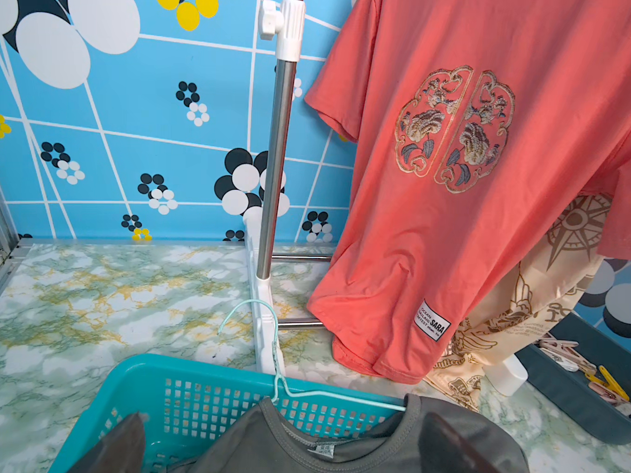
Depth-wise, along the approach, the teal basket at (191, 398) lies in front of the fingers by 17cm.
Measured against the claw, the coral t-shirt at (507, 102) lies right.
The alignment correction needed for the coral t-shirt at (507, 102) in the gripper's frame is 26cm right and 7cm up.
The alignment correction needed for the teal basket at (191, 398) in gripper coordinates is 9cm left and 20cm down.
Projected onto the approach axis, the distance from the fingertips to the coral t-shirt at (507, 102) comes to 32cm.
